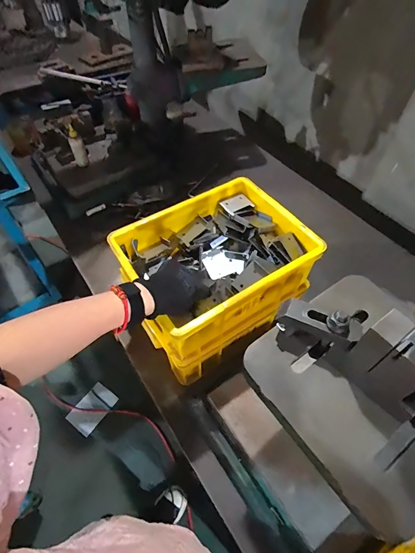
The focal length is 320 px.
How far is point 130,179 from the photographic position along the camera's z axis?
1050 millimetres

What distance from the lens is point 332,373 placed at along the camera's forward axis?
0.411 m

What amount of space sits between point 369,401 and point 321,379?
0.059m

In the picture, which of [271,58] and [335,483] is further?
[271,58]

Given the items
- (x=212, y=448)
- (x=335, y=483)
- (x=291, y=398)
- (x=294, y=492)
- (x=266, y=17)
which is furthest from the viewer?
(x=266, y=17)

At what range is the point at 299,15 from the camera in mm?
1213

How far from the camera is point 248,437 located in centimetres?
55.6

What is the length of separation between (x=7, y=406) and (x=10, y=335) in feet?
0.285

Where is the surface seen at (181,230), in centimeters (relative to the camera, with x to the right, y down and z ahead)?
(-5.5, -9.9, 69.4)

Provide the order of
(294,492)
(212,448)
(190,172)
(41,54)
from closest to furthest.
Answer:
(294,492) < (212,448) < (190,172) < (41,54)

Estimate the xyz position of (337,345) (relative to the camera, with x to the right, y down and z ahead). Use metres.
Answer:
(0.169, 0.090, 0.417)

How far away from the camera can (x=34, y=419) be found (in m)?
0.285

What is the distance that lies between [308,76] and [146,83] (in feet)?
2.250

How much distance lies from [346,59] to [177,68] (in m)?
0.611

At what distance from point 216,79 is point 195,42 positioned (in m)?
0.112

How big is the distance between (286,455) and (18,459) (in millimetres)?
418

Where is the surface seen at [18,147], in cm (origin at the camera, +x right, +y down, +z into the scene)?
(-67.9, -46.3, 115.5)

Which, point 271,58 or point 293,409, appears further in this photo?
point 271,58

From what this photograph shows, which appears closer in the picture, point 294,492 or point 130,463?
point 294,492

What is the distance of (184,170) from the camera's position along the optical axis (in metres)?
1.113

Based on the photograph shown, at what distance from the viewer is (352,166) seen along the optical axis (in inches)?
50.22

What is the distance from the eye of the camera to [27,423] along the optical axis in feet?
0.935

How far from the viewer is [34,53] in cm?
169.4
